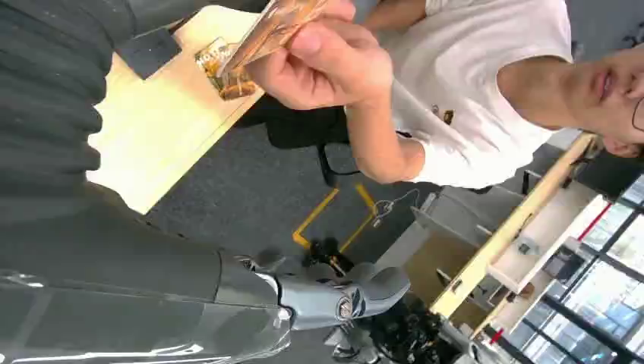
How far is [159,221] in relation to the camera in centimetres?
142.2

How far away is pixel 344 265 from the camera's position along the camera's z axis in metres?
2.156

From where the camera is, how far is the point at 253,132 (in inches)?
59.07

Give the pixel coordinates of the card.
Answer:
(269,29)
